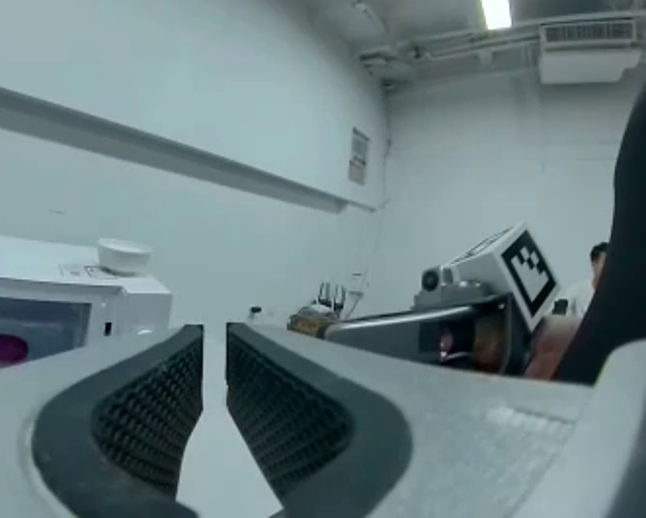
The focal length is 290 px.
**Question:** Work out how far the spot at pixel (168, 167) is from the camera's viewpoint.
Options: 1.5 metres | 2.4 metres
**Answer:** 1.5 metres

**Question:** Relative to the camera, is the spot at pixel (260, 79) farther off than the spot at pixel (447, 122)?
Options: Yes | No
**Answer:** No

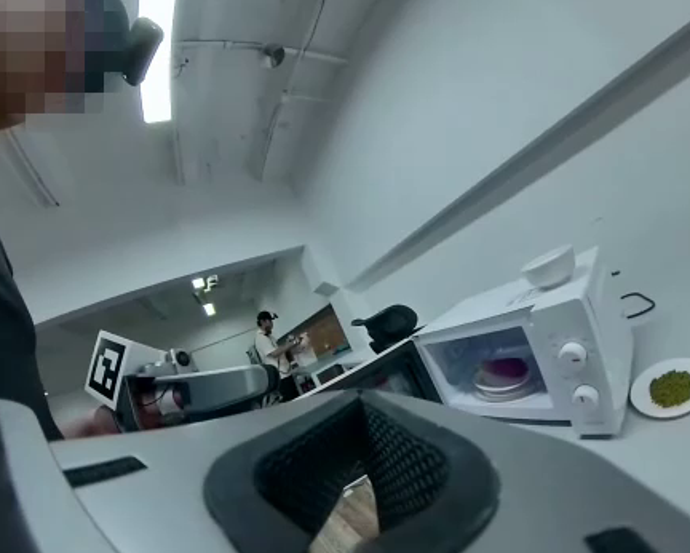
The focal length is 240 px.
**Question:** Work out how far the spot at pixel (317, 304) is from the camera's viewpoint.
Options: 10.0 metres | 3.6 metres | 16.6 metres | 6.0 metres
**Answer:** 3.6 metres

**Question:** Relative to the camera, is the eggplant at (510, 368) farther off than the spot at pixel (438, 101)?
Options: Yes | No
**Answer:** No

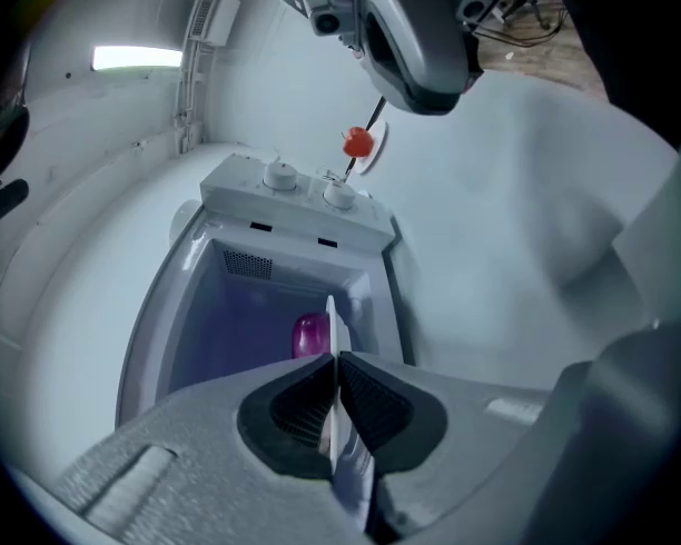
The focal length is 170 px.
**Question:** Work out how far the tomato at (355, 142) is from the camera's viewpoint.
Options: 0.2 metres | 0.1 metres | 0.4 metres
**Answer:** 0.4 metres

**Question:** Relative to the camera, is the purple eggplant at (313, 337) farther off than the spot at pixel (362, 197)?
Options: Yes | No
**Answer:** No

